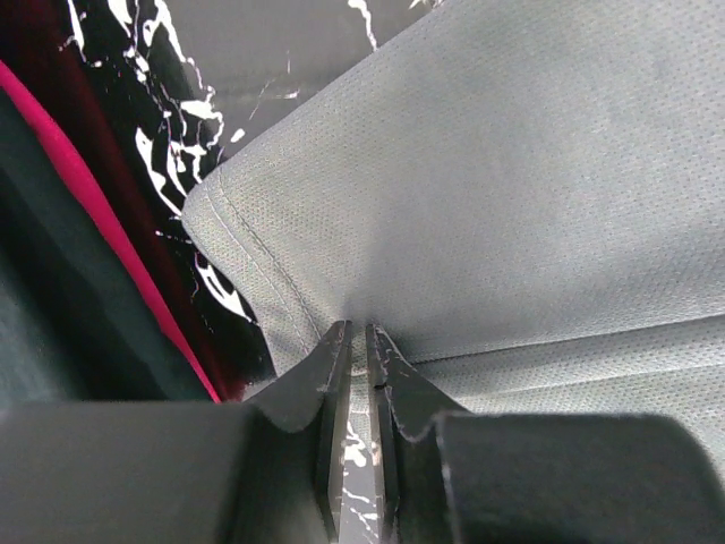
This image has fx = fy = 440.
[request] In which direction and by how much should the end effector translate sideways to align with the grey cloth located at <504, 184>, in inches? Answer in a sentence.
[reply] Measured sideways from the fingers, the position of the grey cloth located at <504, 184> is 1.4 inches right.
